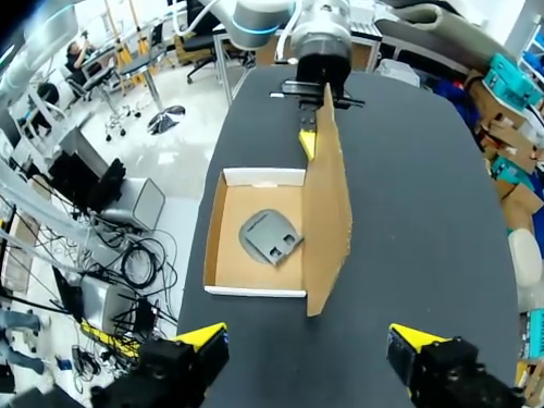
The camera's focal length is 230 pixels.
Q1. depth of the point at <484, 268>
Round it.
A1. 0.30 m

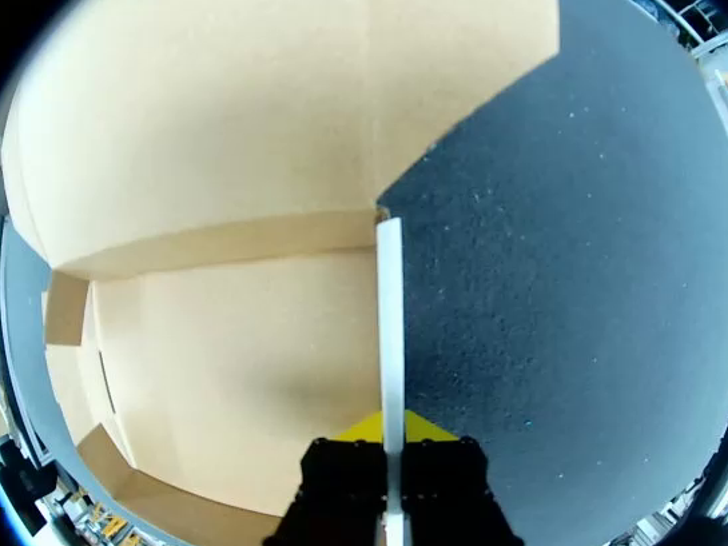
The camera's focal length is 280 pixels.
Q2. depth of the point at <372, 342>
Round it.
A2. 0.10 m

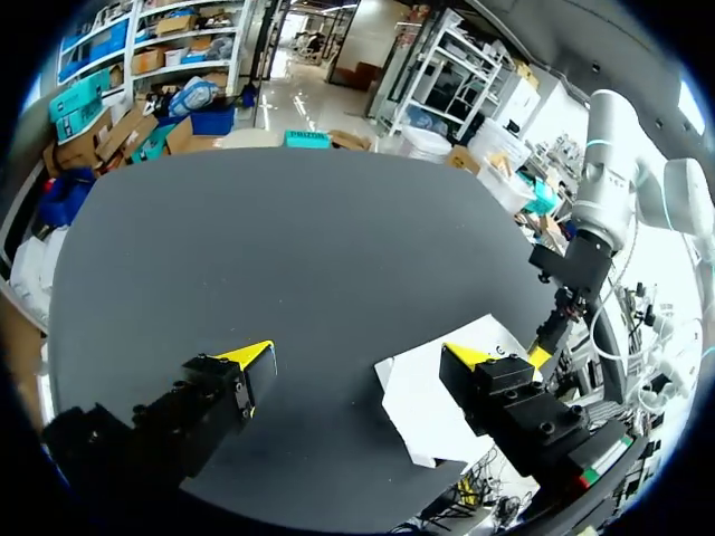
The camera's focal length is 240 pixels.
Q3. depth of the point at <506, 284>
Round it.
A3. 0.45 m

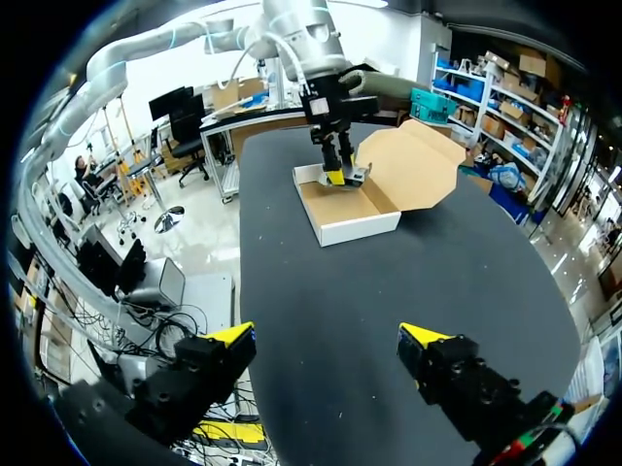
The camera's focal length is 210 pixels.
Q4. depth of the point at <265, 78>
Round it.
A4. 1.32 m

